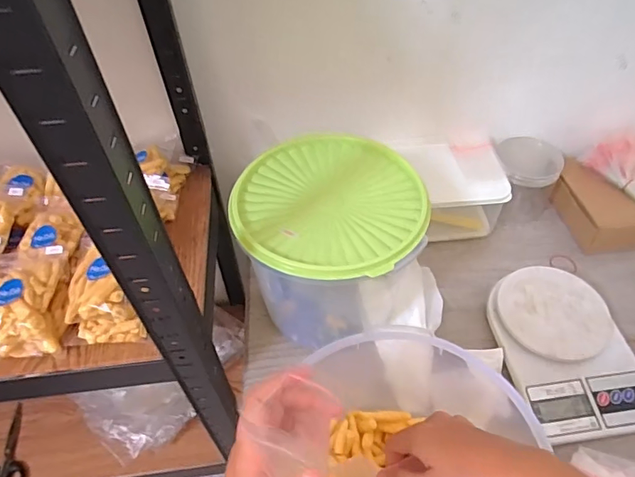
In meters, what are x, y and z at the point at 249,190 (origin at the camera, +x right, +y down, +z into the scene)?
(-0.074, -0.053, 0.516)

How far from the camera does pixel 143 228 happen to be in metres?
0.35

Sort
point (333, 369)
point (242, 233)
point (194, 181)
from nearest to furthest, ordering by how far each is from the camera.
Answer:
point (242, 233), point (333, 369), point (194, 181)

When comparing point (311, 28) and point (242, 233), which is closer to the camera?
point (242, 233)

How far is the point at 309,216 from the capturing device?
19.26 inches

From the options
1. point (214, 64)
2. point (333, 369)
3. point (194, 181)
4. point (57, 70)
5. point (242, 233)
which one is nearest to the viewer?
point (57, 70)

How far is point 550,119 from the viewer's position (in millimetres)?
698

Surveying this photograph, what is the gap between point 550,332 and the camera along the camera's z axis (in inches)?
21.45

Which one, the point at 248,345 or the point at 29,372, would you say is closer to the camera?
the point at 29,372

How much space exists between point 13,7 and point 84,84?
5.1 centimetres

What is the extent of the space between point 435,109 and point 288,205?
276mm

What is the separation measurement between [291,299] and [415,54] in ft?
1.15

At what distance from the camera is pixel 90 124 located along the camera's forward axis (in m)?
0.28

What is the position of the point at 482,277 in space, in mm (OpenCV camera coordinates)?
(234, 55, 646)

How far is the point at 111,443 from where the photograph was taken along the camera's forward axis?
0.75 meters

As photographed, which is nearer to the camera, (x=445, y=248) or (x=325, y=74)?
(x=325, y=74)

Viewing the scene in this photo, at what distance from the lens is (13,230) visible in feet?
1.79

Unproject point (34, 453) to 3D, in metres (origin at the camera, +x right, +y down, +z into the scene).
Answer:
(-0.468, 0.356, 0.786)

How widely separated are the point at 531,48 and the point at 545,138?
0.466 ft

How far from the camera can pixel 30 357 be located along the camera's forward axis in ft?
1.57

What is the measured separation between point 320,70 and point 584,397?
514 mm

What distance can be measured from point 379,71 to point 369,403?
16.39 inches

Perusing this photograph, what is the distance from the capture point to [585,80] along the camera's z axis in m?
0.67
